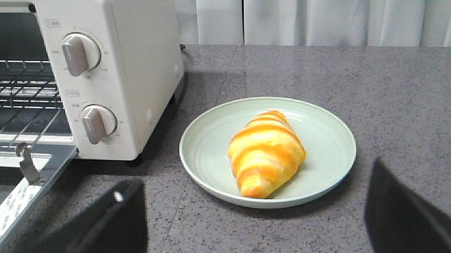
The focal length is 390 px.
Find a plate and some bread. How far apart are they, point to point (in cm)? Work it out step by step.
Plate: at (326, 139), depth: about 46.4 cm
Bread: at (265, 151), depth: about 39.1 cm
Difference in the image plane: about 7.6 cm
Depth difference = 46.4 - 39.1 = 7.3 cm
Distance = sqrt(difference in the image plane^2 + depth difference^2) = sqrt(7.6^2 + 7.3^2) = 10.5 cm
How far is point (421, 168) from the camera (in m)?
0.433
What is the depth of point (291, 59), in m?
0.696
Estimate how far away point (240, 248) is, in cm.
34.7
